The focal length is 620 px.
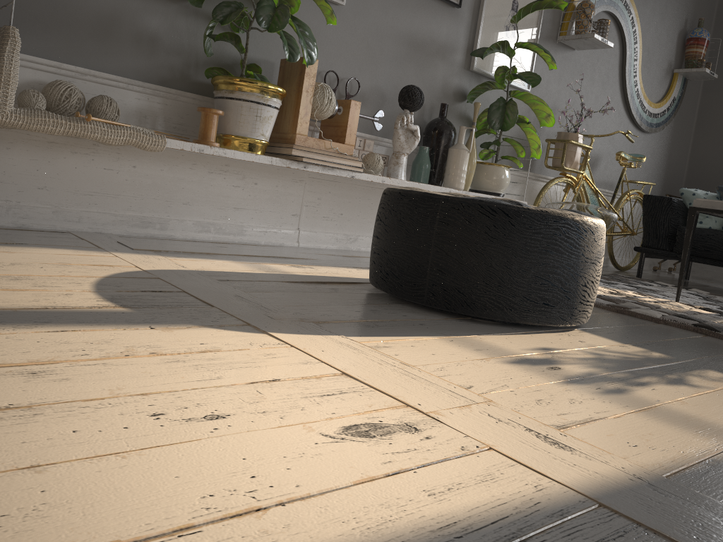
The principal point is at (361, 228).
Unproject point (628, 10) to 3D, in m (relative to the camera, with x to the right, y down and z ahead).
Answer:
(1.96, -1.60, 4.58)

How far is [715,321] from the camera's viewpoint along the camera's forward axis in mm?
2433

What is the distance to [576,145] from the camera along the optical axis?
13.0ft

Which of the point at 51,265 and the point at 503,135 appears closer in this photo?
the point at 51,265

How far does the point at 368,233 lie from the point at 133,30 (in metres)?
1.52

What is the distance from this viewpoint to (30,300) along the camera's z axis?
4.04 ft

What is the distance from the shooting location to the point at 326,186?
3.08 metres

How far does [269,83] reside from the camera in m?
2.40

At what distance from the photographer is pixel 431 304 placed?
5.77 ft

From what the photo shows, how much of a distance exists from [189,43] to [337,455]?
7.08 ft

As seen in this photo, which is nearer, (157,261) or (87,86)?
(157,261)

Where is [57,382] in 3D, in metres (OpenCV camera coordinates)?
(-0.41, 0.21, 0.84)

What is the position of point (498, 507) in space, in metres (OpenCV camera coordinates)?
(0.15, 0.30, 0.67)

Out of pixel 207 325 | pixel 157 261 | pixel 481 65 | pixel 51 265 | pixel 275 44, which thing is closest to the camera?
pixel 207 325

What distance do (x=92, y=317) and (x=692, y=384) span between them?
127 cm

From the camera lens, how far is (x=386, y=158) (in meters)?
3.15

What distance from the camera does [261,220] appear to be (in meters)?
2.86

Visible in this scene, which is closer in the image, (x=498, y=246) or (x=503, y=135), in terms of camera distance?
(x=498, y=246)

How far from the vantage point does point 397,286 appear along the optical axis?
1.83m

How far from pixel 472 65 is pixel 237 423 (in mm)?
3160

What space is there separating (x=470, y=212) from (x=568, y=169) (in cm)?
253

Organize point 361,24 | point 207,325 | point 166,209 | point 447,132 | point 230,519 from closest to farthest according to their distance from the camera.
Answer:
point 230,519 → point 207,325 → point 166,209 → point 361,24 → point 447,132

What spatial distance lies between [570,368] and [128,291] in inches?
39.9
